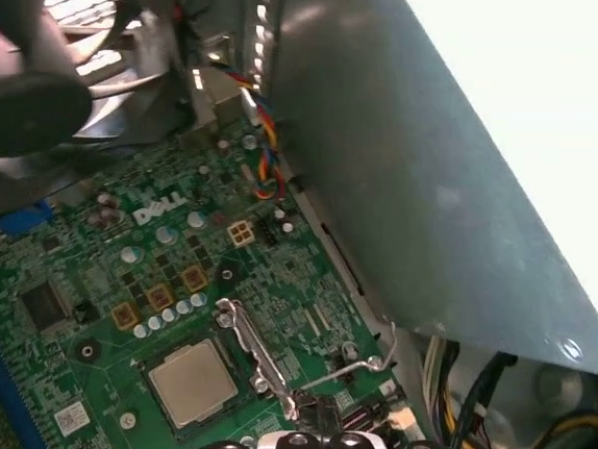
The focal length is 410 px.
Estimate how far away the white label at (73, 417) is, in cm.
17.8
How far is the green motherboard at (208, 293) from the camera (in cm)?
19.7
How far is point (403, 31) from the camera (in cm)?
8.8
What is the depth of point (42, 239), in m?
0.20
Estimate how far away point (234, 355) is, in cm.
20.4
